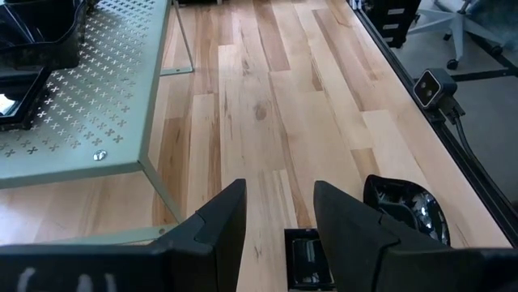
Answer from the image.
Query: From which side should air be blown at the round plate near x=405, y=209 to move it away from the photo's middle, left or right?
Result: left
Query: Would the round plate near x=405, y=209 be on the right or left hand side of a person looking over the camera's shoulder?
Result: right
